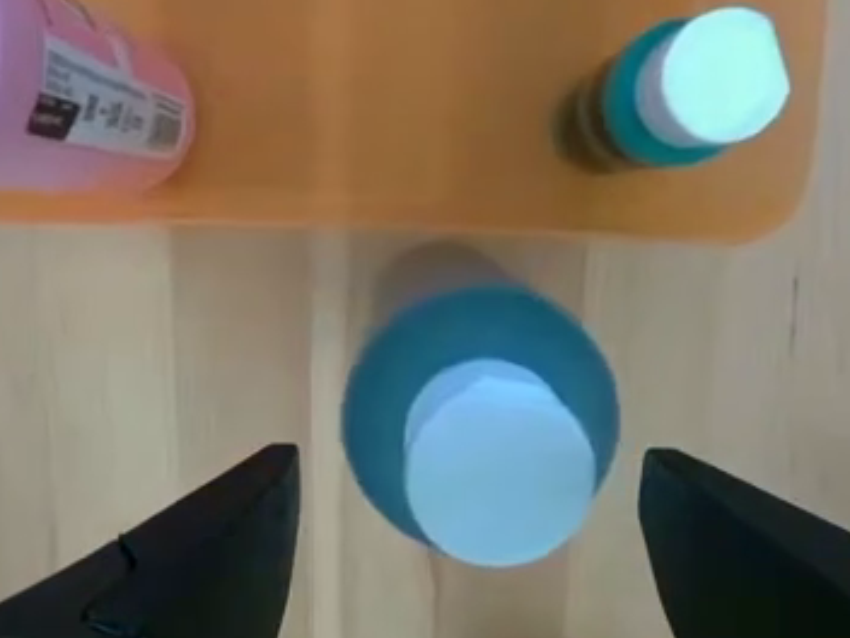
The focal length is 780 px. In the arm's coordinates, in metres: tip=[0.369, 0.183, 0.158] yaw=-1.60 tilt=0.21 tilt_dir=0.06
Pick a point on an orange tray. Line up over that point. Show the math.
Orange tray: at (385, 30)
Where the gripper would land: (468, 479)
Error right in the picture: about -0.018 m
Error up in the picture: about 0.100 m
Picture right, in the arm's axes = (cos(yaw), sin(yaw)) = (cos(-1.60), sin(-1.60)) = (-0.029, -1.000)
Picture up, in the arm's axes = (-sin(yaw), cos(yaw)) = (1.000, -0.029)
Move = error right * picture right + error up * picture up = -0.018 * (-0.029, -1.000) + 0.100 * (1.000, -0.029) = (0.101, 0.015) m
Goal = tip + move = (0.369, 0.183) + (0.101, 0.015) = (0.470, 0.198) m
Length of the move = sqrt(0.101^2 + 0.015^2) = 0.102 m
Already lined up (within 0.02 m)? 0.102 >= 0.02, so no
